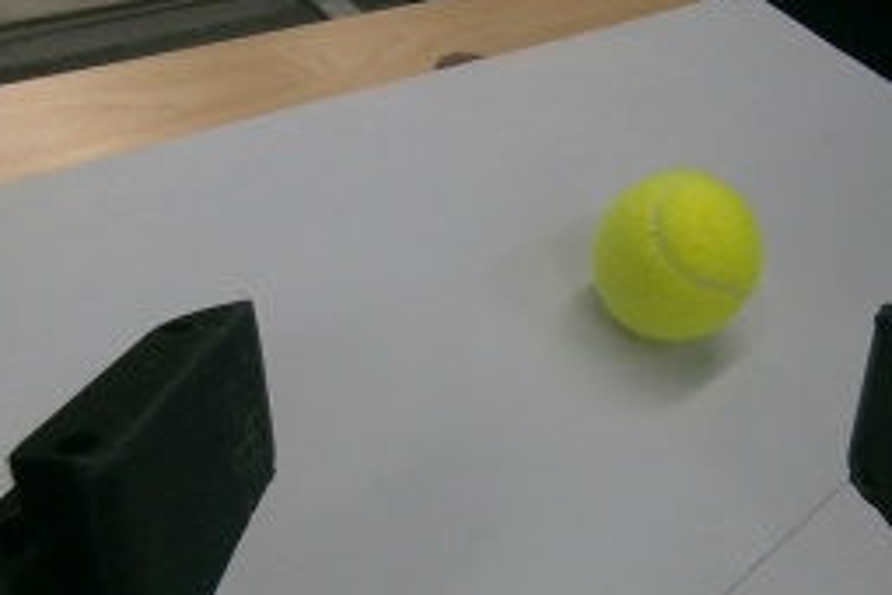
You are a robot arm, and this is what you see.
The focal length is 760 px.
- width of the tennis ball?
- 6 centimeters
